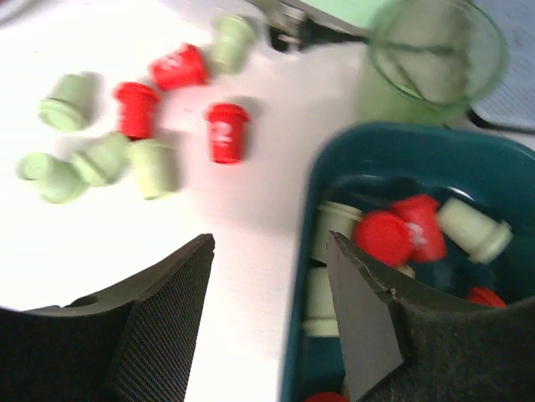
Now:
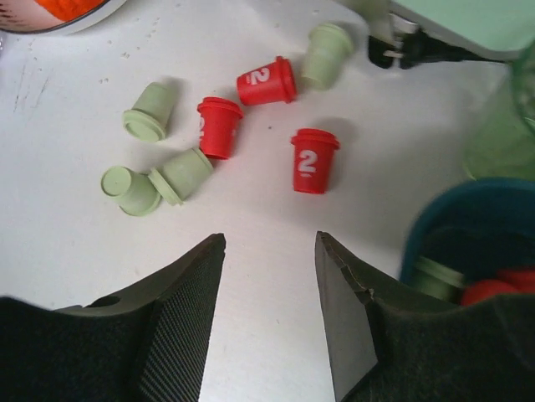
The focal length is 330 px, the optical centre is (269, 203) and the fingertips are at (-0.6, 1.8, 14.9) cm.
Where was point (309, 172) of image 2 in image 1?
[224, 141]
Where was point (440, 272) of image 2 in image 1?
[342, 209]
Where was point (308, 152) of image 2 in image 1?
[221, 123]
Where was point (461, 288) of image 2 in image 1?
[359, 220]
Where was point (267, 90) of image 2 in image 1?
[180, 75]
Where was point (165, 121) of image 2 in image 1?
[83, 108]
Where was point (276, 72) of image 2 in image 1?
[187, 58]
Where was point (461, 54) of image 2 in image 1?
[341, 36]
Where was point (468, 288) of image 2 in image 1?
[363, 219]
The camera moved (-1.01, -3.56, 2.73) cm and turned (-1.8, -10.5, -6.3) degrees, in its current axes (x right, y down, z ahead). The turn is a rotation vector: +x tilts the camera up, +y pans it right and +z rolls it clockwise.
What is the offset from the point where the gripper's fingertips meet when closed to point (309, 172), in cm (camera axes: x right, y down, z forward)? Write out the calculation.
In image 1: (224, 141)
Lens distortion: small
Without the rotation = (224, 141) rotated by (1.8, 10.5, 6.3) degrees = (292, 129)
Disparity in y = 129 − 172 = -43 px
Pixels from centre = 129 − 203 = -74 px
Depth = (focal length × move down − pixels from centre × move ahead) ÷ disparity = (330 × (-3.56) − (-74) × 2.73) ÷ (-43) = (-1174.8 − (-202.02)) ÷ (-43) = -972.78 ÷ (-43) = 22.6 cm
Right of the camera = (x − centre x) × depth ÷ focal length = (309 − 269) × 22.6 ÷ 330 = 2.7 cm
Down from the camera = (y − centre y) × depth ÷ focal length = (172 − 203) × 22.6 ÷ 330 = -2.1 cm
From the fingertips = (right, down, depth) − fingertips = (2.7, -2.1, 22.6) − (-0.6, 1.8, 14.9) = (3.3, -3.9, 7.7) cm
Is that point where the fingertips would close? no
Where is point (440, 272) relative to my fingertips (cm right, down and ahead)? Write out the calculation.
In image 1: (342, 209)
Lens distortion: small
Without the rotation = (342, 209) rotated by (1.8, 10.5, 6.3) degrees = (408, 211)
Disparity in y = 211 − 272 = -61 px
Pixels from centre = 211 − 203 = 8 px
Depth = (focal length × move down − pixels from centre × move ahead) ÷ disparity = (330 × (-3.56) − 8 × 2.73) ÷ (-61) = (-1174.8 − 21.84) ÷ (-61) = -1196.64 ÷ (-61) = 19.6 cm
Right of the camera ≈ 10.3 cm
Down from the camera ≈ 4.2 cm
From the fingertips = (right, down, depth) − fingertips = (10.3, 4.2, 19.6) − (-0.6, 1.8, 14.9) = (10.9, 2.4, 4.7) cm
Is that point where the fingertips would close? no
